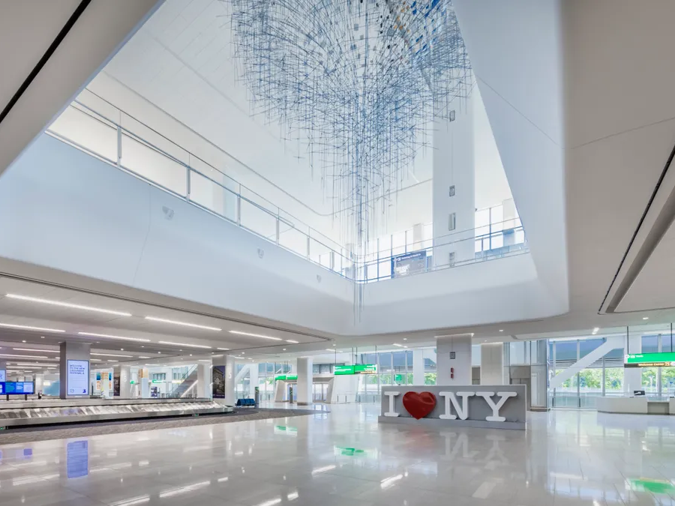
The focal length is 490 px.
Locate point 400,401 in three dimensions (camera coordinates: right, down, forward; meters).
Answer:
(2.20, 5.23, 17.35)

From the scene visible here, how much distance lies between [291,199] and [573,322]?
12691mm

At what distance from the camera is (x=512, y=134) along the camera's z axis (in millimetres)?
5468

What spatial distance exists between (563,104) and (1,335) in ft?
73.4

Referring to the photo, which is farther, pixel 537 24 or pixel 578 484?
pixel 578 484

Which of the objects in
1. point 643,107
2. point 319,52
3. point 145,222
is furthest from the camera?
point 145,222

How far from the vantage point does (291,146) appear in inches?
718

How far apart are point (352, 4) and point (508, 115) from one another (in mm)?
3551

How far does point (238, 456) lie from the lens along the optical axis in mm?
8298

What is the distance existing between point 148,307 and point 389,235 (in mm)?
18869

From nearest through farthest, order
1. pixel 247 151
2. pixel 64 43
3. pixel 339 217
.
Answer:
pixel 64 43, pixel 247 151, pixel 339 217

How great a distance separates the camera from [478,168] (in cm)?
2210

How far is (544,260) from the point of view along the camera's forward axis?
35.9 feet

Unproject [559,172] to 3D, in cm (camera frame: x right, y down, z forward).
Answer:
(272, -99, 623)

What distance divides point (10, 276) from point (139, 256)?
255cm

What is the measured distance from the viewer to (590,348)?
3168 centimetres

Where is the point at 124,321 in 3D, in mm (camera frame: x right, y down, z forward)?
(-7316, 2346, 16274)

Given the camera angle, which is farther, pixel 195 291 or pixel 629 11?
pixel 195 291

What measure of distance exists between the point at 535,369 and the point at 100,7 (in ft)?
96.1

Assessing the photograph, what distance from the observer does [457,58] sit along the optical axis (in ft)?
23.7

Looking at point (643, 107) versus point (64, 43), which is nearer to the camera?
point (64, 43)

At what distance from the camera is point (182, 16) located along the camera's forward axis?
41.1 feet

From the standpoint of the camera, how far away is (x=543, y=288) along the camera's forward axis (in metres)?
15.2
